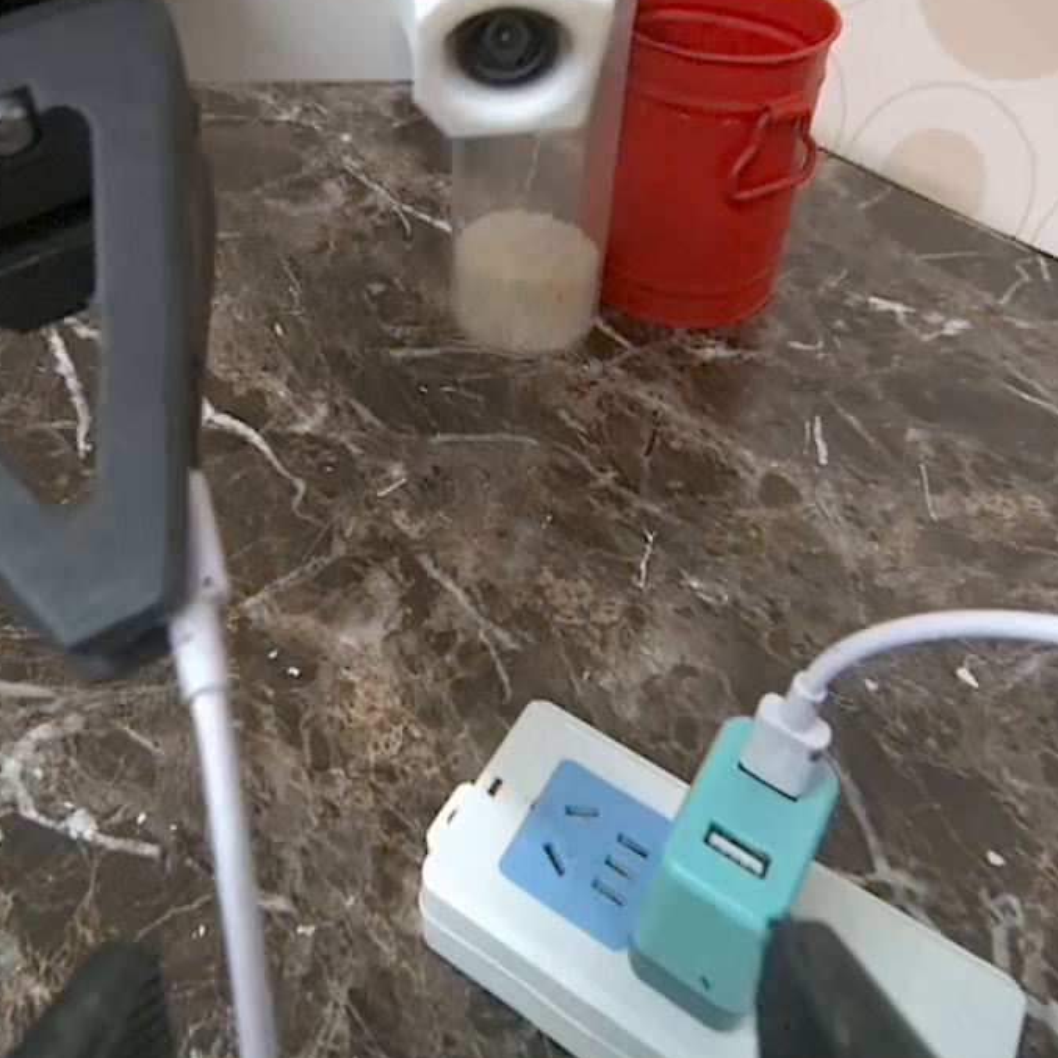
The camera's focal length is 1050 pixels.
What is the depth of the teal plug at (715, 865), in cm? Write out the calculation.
True size ≈ 2.5 cm
Opposite edges: (665, 844), (795, 898)
Size in the image = √((795 - 665)² + (898 - 844)²) = 141 px
Distance from the camera = focal length × true size / size in the image = 1050 × 2.5 / 141 = 18.6 cm
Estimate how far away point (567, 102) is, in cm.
18.1
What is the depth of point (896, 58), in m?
0.592
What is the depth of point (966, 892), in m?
0.279
